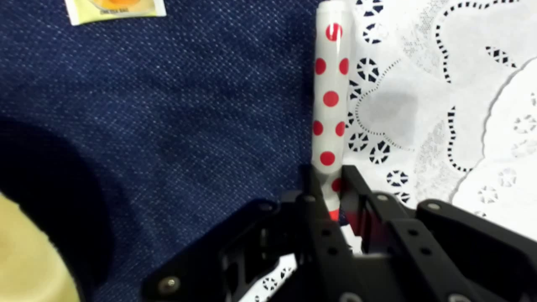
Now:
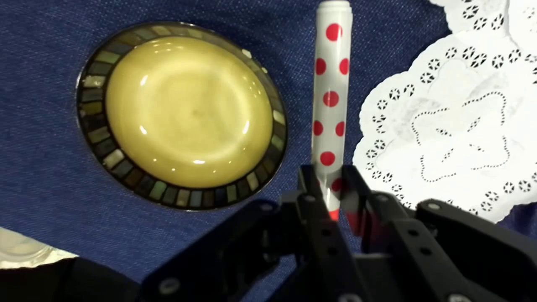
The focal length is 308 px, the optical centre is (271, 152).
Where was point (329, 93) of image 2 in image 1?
moved
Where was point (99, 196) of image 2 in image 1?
out of view
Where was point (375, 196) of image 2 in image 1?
on the gripper
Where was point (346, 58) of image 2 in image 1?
moved
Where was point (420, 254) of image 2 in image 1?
on the gripper
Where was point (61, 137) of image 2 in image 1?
out of view
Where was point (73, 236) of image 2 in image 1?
out of view
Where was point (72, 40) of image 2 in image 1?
out of view
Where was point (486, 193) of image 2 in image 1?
out of view
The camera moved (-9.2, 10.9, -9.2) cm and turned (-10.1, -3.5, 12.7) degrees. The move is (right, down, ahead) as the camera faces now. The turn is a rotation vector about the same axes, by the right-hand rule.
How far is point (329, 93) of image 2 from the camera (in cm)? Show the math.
Same point in image 1: it moved, so can't triangulate
Depth ≈ 15.7 cm
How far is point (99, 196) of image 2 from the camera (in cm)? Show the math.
Same point in image 1: out of view, so can't triangulate
Depth ≈ 40.4 cm
